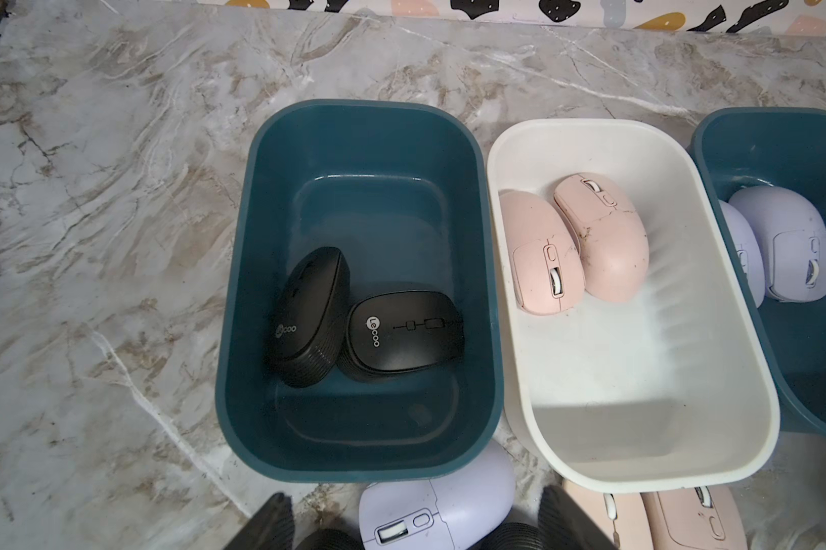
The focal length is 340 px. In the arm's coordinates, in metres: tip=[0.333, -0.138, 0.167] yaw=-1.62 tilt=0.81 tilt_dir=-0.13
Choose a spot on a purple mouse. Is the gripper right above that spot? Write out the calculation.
Purple mouse: pixel (461, 498)
Where the gripper would land: (396, 479)
Offset right in the picture ≈ 0.042 m
Offset up in the picture ≈ -0.014 m
Picture right, in the arm's axes = (cos(yaw), sin(yaw)) = (cos(-1.62), sin(-1.62)) = (-0.049, -0.999)
Picture up, in the arm's axes = (-sin(yaw), cos(yaw)) = (0.999, -0.049)
Move = offset right * picture right + offset up * picture up = 0.042 * (-0.049, -0.999) + (-0.014) * (0.999, -0.049) = (-0.016, -0.041) m
Target = tip + move = (0.333, -0.138) + (-0.016, -0.041) = (0.317, -0.179) m
Distance to move = sqrt((-0.016)^2 + (-0.041)^2) = 0.044 m
Lined up (within 0.02 m)? 0.044 >= 0.02, so no
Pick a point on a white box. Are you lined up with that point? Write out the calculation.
White box: pixel (718, 420)
Where the gripper would land: (396, 479)
Offset right in the picture ≈ 0.222 m
Offset up in the picture ≈ 0.029 m
Picture right, in the arm's axes = (cos(yaw), sin(yaw)) = (cos(-1.62), sin(-1.62)) = (-0.049, -0.999)
Picture up, in the arm's axes = (-sin(yaw), cos(yaw)) = (0.999, -0.049)
Move = offset right * picture right + offset up * picture up = 0.222 * (-0.049, -0.999) + 0.029 * (0.999, -0.049) = (0.018, -0.223) m
Target = tip + move = (0.333, -0.138) + (0.018, -0.223) = (0.351, -0.361) m
Distance to move = sqrt(0.018^2 + (-0.223)^2) = 0.224 m
Lined up (within 0.02 m)? 0.224 >= 0.02, so no
